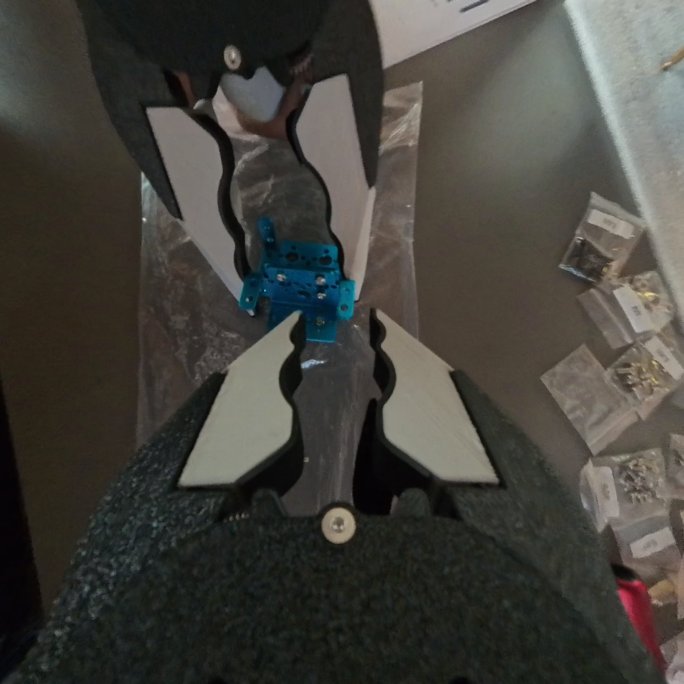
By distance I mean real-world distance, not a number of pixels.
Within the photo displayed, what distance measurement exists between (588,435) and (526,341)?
0.235 ft

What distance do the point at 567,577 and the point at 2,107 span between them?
1.146 feet

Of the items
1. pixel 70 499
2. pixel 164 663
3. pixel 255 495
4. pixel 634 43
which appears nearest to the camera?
pixel 164 663

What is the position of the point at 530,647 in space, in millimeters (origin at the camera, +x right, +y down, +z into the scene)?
(25, 41, 39)

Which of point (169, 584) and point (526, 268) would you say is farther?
point (526, 268)

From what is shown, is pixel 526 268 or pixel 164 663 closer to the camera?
pixel 164 663

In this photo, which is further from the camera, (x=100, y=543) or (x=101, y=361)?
(x=101, y=361)

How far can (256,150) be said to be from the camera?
19.0cm

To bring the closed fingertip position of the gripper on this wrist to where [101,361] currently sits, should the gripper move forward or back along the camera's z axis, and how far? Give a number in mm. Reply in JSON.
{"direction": "forward", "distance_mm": 25}

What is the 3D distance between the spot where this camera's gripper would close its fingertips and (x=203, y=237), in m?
0.076

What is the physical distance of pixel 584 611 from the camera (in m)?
0.045

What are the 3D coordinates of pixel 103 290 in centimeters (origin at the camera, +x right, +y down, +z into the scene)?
(-15.0, -3.2, 18.1)

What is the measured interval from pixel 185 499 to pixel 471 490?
60 mm

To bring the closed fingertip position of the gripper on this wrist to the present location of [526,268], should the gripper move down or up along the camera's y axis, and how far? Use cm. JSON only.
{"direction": "up", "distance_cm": 3.4}

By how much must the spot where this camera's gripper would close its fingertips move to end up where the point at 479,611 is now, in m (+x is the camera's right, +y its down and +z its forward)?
(0.021, 0.054, -0.110)

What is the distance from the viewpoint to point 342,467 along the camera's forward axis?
0.583 ft

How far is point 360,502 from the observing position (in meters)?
0.176

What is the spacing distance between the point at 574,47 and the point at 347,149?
0.736 ft

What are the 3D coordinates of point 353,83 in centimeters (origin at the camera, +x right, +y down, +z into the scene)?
(0.4, -9.6, 10.7)

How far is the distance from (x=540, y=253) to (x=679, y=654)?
0.839 feet

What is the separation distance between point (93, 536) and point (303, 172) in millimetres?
203

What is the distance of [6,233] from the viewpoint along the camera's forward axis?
181 millimetres

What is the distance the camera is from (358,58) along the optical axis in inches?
4.05

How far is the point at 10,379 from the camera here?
175 mm

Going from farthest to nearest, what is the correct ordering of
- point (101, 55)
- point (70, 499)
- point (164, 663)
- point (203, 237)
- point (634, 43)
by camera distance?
point (634, 43)
point (70, 499)
point (203, 237)
point (101, 55)
point (164, 663)

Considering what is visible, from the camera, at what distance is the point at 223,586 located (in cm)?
4.4

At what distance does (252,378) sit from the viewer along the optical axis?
0.091 m
